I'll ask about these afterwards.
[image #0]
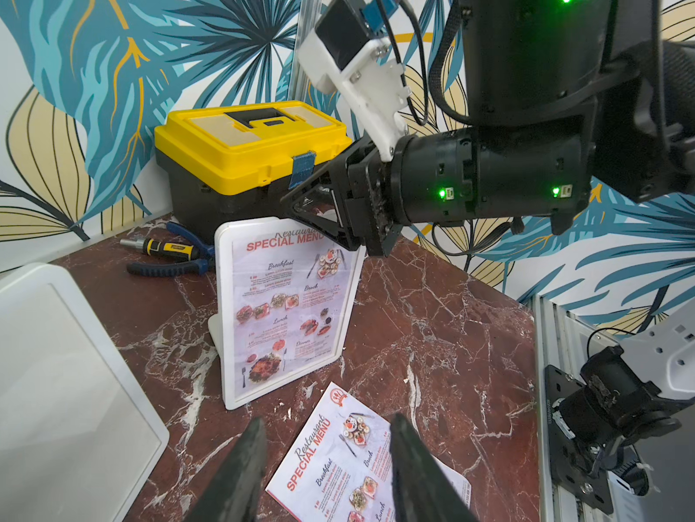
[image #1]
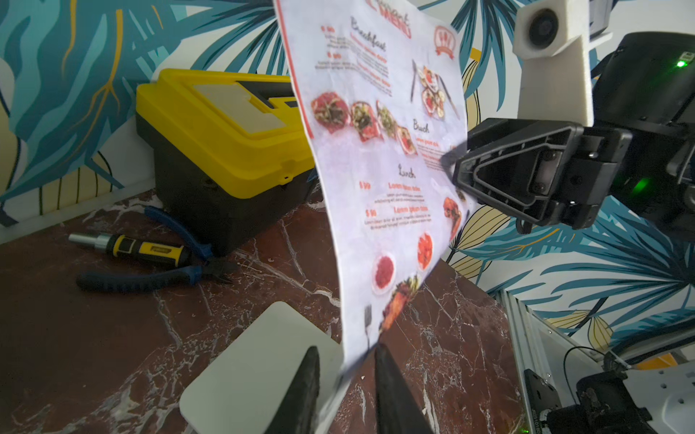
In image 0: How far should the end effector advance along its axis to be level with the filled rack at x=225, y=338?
~15.9 centimetres
